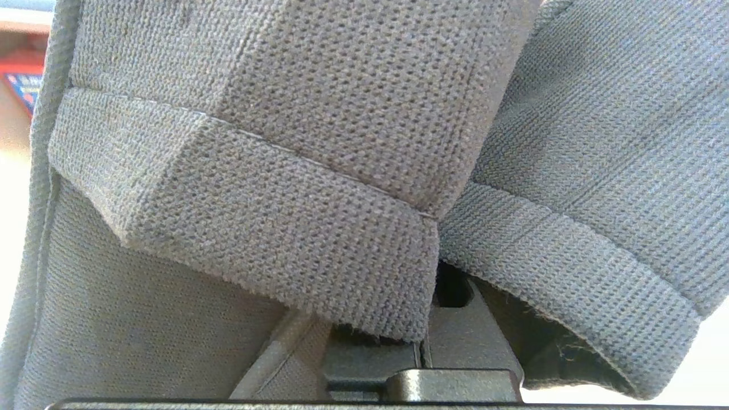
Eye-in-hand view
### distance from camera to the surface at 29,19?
0.541 m

